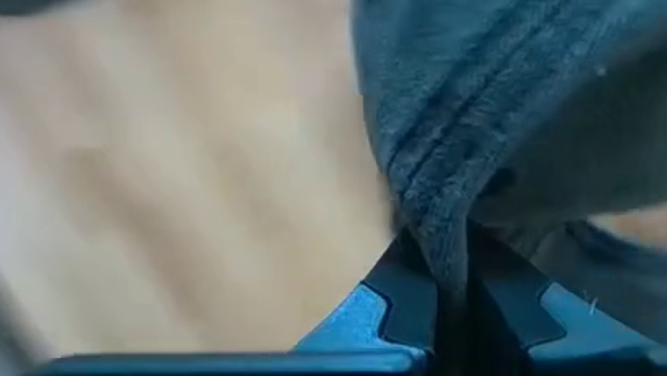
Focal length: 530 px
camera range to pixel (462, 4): 8.4 centimeters
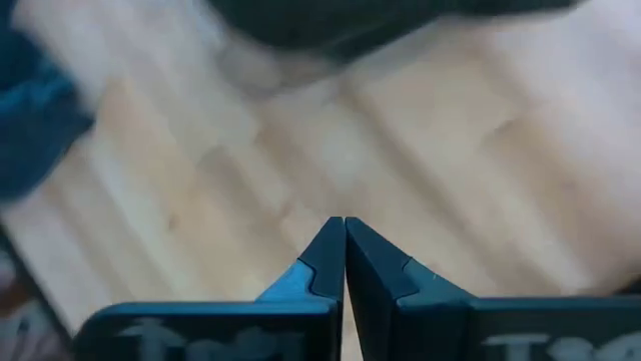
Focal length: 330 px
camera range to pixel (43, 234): 36.8 centimeters
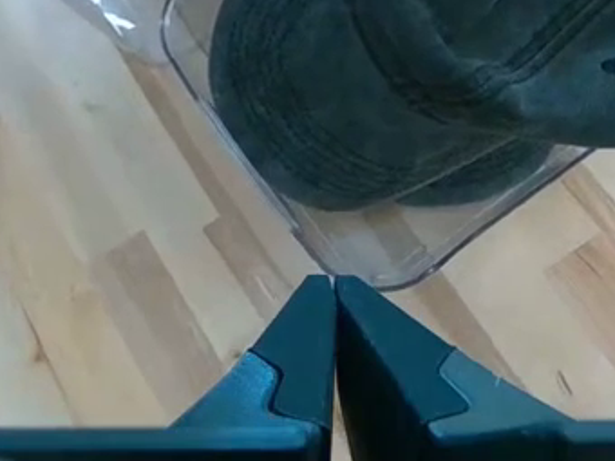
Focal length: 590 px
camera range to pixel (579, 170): 33.5 centimeters
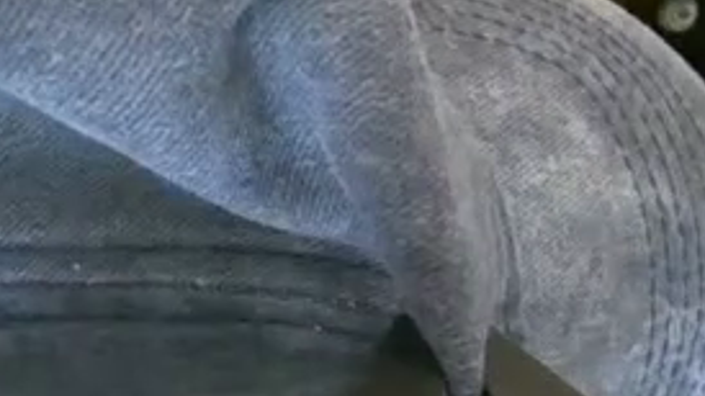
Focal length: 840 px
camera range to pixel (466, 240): 10.3 centimeters
